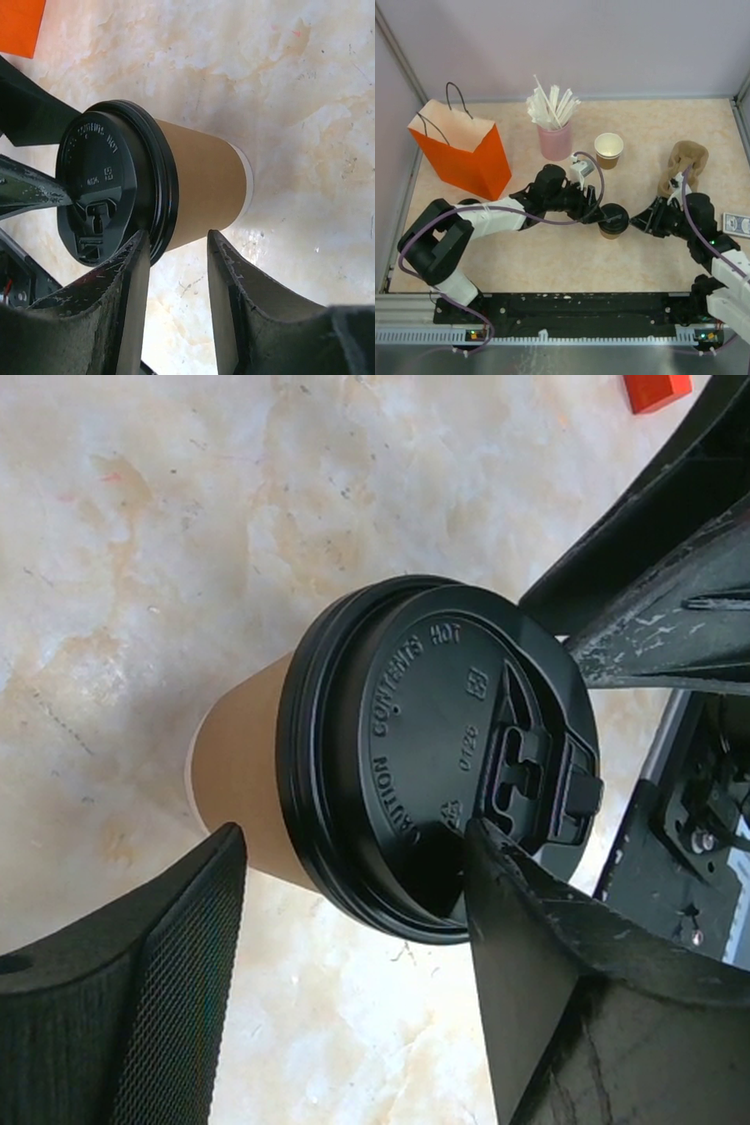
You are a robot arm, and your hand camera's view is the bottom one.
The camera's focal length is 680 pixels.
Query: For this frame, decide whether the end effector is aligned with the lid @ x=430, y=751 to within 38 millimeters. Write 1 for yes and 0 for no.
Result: 1
